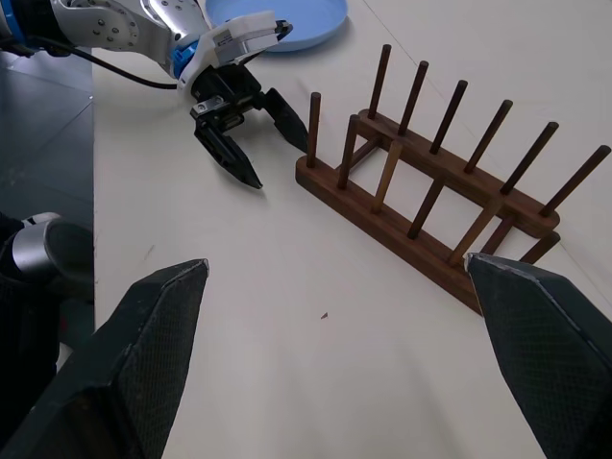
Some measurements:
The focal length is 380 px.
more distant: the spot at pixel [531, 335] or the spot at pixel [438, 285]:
spot at pixel [438, 285]
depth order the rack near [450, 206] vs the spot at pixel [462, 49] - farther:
spot at pixel [462, 49]
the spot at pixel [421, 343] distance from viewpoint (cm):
26.5
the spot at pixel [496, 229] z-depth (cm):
30.3
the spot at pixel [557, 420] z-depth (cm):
6.9
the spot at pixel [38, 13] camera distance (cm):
30.7
